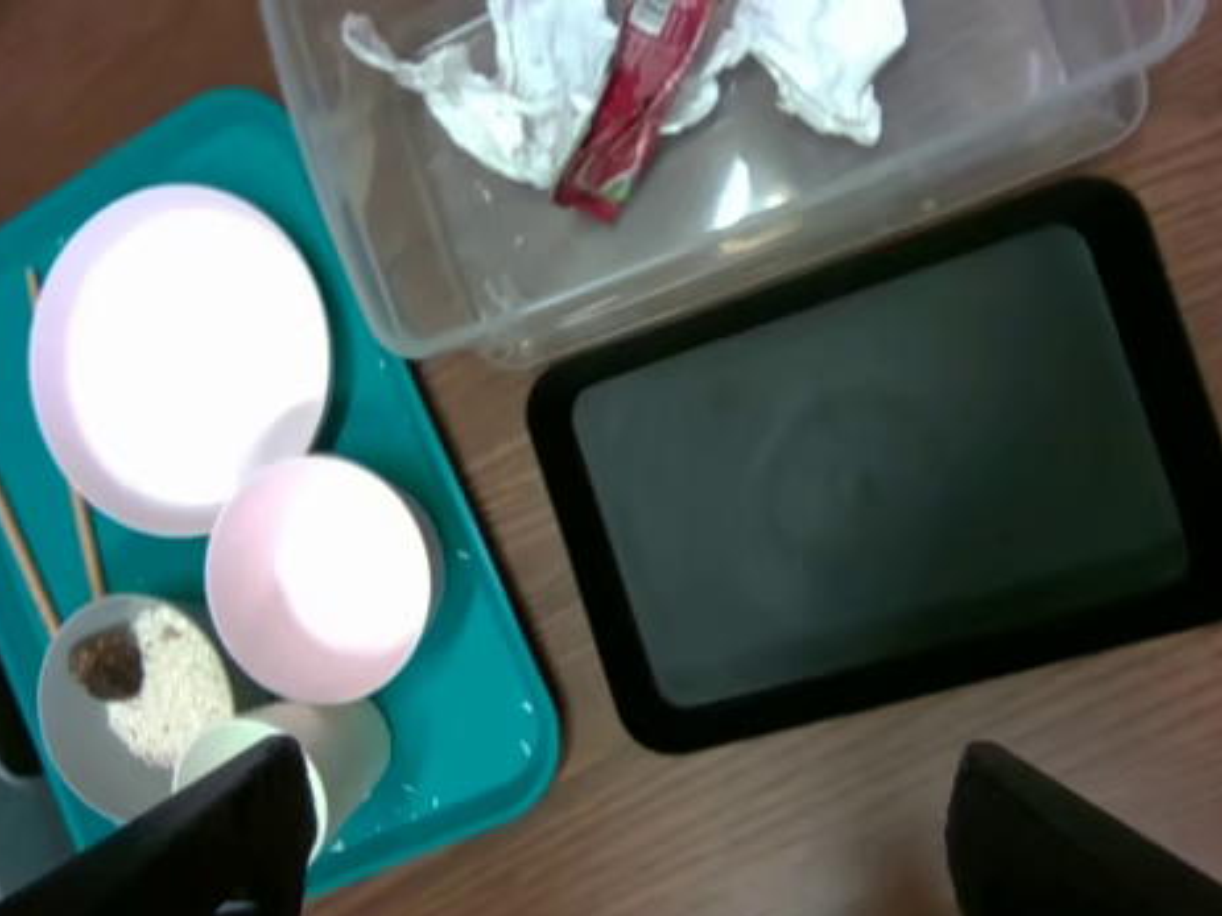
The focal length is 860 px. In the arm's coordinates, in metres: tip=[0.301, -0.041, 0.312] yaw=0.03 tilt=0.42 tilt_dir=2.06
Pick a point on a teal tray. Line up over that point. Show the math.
Teal tray: at (465, 703)
Spot straight below the gripper: (761, 511)
Error right in the image: about -0.149 m
Error up in the image: about -0.104 m
Image right, in the arm's axes = (cos(yaw), sin(yaw)) = (cos(0.03), sin(0.03)) = (1.000, 0.030)
Image up, in the arm's axes = (-sin(yaw), cos(yaw)) = (-0.030, 1.000)
Move = error right * image right + error up * image up = -0.149 * (1.000, 0.030) + (-0.104) * (-0.030, 1.000) = (-0.146, -0.108) m
New position = tip + move = (0.301, -0.041) + (-0.146, -0.108) = (0.155, -0.149) m
Distance to move = sqrt((-0.146)^2 + (-0.108)^2) = 0.182 m
Lined up before moving (within 0.02 m)? 0.182 >= 0.02, so no
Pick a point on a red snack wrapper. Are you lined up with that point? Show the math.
Red snack wrapper: at (624, 146)
Spot straight below the gripper: (761, 511)
Error right in the image: about -0.062 m
Error up in the image: about 0.168 m
Image right, in the arm's axes = (cos(yaw), sin(yaw)) = (cos(0.03), sin(0.03)) = (1.000, 0.030)
Image up, in the arm's axes = (-sin(yaw), cos(yaw)) = (-0.030, 1.000)
Move = error right * image right + error up * image up = -0.062 * (1.000, 0.030) + 0.168 * (-0.030, 1.000) = (-0.067, 0.166) m
New position = tip + move = (0.301, -0.041) + (-0.067, 0.166) = (0.234, 0.125) m
Distance to move = sqrt((-0.067)^2 + 0.166^2) = 0.179 m
Lined up (within 0.02 m)? 0.179 >= 0.02, so no
